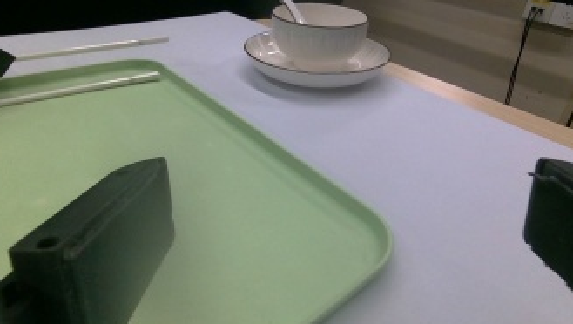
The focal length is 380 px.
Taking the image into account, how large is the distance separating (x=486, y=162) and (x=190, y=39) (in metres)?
0.440

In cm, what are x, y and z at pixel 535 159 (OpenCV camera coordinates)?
(22.3, -0.2, 32.2)

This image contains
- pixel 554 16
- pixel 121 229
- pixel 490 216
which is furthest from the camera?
pixel 554 16

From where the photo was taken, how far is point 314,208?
0.255m

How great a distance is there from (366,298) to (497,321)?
0.224 feet

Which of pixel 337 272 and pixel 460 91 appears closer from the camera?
pixel 337 272

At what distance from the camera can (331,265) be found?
0.217 meters

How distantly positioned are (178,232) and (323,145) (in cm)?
14.7

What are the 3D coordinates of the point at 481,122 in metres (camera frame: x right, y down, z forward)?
(0.202, -0.040, 0.376)

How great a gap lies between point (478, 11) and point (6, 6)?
4.658ft

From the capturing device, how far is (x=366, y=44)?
47.3cm

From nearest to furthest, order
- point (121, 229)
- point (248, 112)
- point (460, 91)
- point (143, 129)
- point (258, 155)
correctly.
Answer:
point (121, 229) → point (258, 155) → point (143, 129) → point (248, 112) → point (460, 91)

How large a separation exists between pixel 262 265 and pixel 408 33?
1610mm

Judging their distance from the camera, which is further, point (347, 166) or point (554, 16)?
point (554, 16)

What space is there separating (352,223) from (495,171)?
148 mm

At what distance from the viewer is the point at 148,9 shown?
36.07 inches

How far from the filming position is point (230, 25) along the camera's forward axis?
25.17 inches

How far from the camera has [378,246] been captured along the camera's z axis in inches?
8.88

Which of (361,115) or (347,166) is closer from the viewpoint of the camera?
(347,166)

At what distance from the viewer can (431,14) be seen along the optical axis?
1485 mm

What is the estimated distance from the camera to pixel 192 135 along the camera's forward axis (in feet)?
1.075

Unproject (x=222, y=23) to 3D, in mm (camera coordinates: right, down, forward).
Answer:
(-109, -236, 643)

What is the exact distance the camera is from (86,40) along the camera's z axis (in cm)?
52.8
